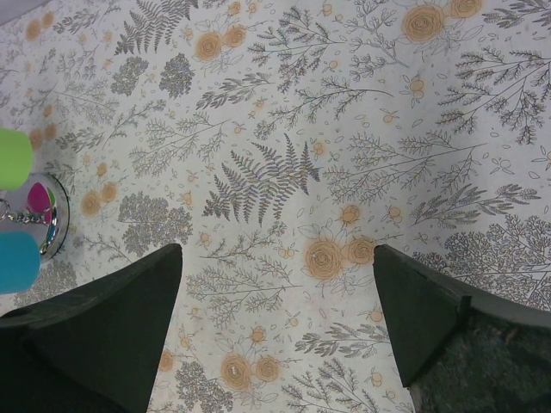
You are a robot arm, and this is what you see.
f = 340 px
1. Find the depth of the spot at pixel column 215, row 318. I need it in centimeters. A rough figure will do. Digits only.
41
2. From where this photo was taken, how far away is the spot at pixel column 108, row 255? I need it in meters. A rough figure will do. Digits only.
0.49
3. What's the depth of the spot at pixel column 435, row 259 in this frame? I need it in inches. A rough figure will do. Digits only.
13
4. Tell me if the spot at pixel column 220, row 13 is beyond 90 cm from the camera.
No
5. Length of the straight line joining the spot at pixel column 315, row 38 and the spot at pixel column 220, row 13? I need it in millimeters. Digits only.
144
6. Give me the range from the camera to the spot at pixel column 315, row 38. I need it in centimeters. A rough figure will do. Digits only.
39
